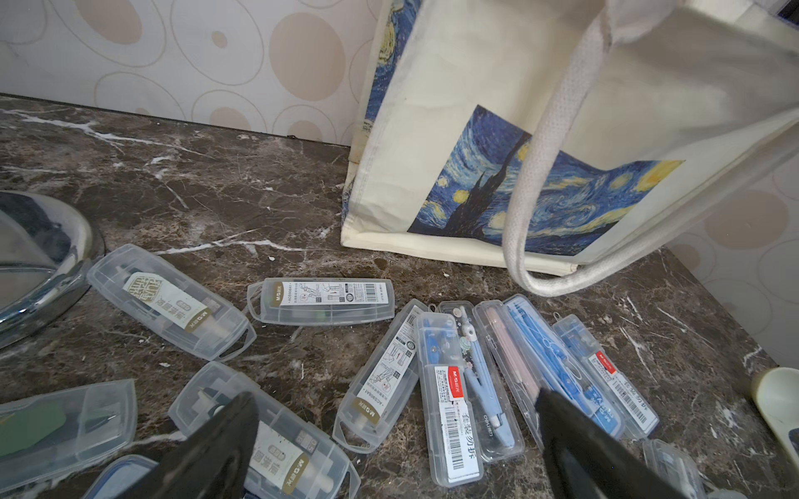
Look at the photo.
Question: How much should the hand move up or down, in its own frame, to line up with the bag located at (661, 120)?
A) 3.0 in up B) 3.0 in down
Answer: A

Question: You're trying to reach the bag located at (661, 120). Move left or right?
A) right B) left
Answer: A

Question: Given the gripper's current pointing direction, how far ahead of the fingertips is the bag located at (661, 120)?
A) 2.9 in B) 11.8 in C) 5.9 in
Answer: C

